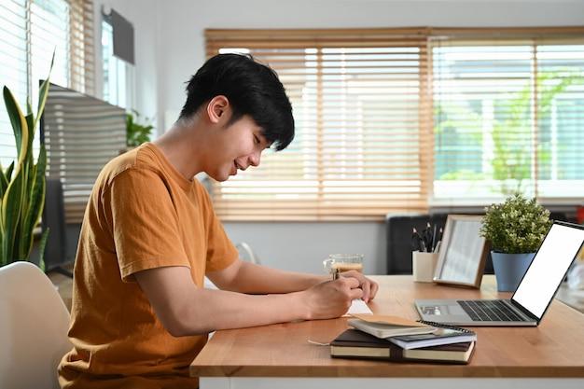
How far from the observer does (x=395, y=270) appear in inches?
203

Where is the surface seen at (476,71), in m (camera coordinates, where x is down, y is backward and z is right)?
(-0.90, -5.48, 1.35)

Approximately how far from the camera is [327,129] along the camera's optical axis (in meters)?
5.48

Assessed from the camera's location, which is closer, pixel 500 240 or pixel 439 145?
pixel 500 240

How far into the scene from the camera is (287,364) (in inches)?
49.4

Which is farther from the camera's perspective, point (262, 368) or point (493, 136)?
point (493, 136)

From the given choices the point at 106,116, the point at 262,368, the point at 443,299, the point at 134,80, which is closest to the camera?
the point at 262,368

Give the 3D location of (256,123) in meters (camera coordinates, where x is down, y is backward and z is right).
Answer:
(-0.16, -1.65, -0.08)

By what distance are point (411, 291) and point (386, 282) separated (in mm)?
188

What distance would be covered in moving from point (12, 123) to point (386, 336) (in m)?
1.84

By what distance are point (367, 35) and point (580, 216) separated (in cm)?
192

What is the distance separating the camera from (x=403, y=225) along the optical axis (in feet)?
17.0

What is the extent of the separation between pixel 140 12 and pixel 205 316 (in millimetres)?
3927

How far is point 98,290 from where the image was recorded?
5.12 ft

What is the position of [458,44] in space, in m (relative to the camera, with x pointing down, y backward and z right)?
(-1.09, -5.44, 1.21)

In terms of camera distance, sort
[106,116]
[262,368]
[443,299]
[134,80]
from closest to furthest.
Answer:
1. [262,368]
2. [443,299]
3. [106,116]
4. [134,80]

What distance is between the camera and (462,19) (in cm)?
540

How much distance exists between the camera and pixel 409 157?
18.0 ft

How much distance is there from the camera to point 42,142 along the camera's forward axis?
2.92 metres

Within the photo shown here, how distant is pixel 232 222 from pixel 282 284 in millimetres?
3436

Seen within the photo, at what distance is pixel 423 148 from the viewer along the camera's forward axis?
546cm

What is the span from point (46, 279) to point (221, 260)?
46 centimetres

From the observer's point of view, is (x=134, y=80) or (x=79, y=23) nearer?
(x=79, y=23)
